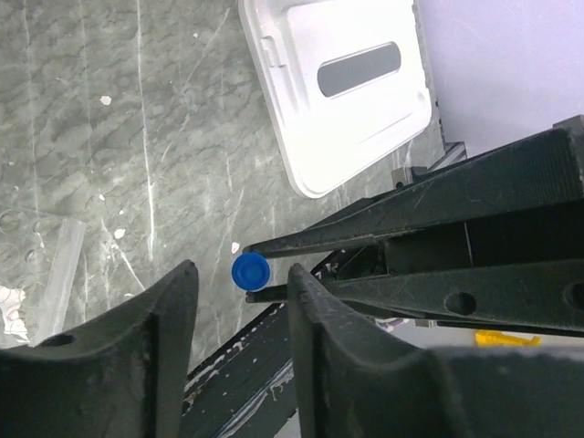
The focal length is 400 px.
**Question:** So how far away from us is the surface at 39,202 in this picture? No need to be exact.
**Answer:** Around 24 cm.

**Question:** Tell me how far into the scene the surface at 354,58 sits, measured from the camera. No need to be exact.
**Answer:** 44 cm, roughly.

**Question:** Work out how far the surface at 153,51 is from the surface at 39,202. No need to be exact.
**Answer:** I'd say 14 cm.

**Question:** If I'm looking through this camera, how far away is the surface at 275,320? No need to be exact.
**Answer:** I'd say 39 cm.

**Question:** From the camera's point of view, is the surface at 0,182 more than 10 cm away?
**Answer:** yes

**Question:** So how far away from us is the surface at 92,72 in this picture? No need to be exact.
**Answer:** Roughly 26 cm from the viewpoint.

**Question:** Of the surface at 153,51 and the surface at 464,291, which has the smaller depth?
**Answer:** The closer one is the surface at 464,291.

